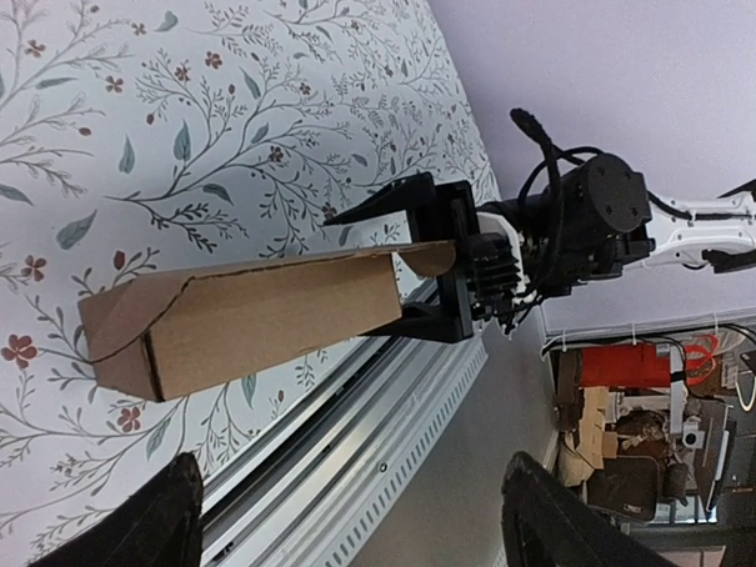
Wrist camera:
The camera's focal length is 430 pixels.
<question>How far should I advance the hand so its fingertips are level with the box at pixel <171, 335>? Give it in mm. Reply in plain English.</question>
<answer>72mm in the pointing direction.</answer>
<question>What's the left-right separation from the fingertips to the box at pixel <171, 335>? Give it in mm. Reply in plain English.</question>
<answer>Roughly 74mm left for the box at pixel <171, 335>.</answer>
